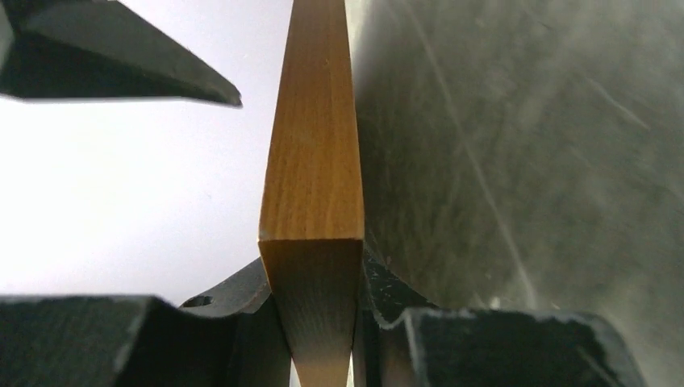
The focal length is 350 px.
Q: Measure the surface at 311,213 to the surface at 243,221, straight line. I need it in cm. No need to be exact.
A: 77 cm
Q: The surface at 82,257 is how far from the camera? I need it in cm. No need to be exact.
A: 77 cm
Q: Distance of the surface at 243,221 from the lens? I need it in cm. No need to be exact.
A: 81 cm
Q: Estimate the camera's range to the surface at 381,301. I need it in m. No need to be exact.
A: 0.08 m
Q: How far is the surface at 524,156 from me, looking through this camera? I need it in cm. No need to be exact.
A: 17 cm
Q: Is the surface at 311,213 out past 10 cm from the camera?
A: No
